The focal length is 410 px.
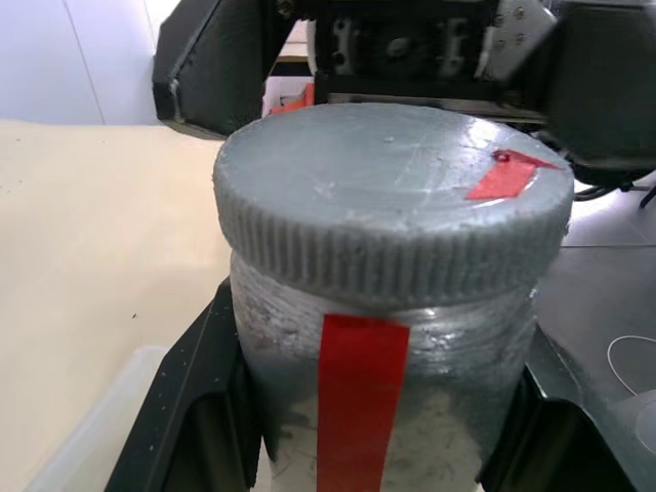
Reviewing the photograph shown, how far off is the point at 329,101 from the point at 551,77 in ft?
0.182

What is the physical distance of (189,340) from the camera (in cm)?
6.6

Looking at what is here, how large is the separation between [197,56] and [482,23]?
7.1 centimetres

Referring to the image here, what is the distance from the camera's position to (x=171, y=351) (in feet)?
0.211

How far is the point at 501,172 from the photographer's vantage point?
0.192 ft

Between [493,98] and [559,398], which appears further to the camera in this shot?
[493,98]

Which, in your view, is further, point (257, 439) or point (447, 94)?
point (447, 94)

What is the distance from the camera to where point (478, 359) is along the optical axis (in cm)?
5.5

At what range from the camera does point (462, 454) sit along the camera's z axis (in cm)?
6.1

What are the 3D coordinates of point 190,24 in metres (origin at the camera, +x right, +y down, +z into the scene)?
(-0.024, -0.038, 0.069)

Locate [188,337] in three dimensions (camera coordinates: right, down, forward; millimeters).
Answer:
(-23, 15, 66)

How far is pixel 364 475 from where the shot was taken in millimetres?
61

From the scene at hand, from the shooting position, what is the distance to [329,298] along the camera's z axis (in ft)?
0.174

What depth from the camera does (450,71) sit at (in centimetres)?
10.5
